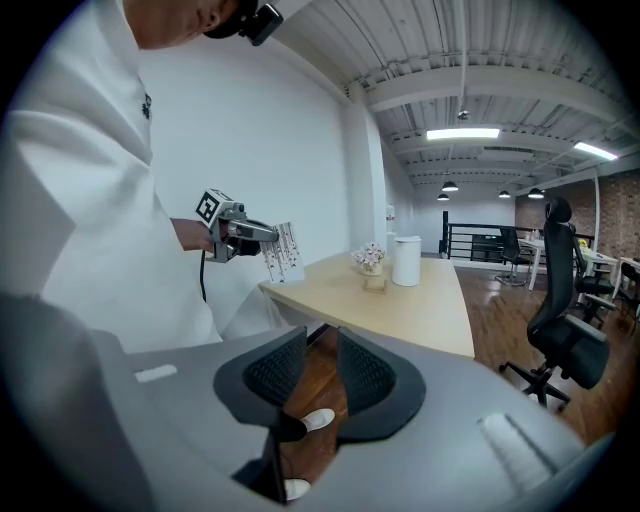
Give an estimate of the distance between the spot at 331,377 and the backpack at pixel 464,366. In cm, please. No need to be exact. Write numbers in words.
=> Backpack not visible.
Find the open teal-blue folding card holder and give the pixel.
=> Not in the image.
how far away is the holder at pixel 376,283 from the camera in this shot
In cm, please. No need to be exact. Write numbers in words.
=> Seventy-two centimetres.
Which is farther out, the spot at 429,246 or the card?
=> The spot at 429,246.
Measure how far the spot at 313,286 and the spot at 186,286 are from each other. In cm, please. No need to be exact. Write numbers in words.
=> Sixty-one centimetres.
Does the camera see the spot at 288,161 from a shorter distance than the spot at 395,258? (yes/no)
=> No.
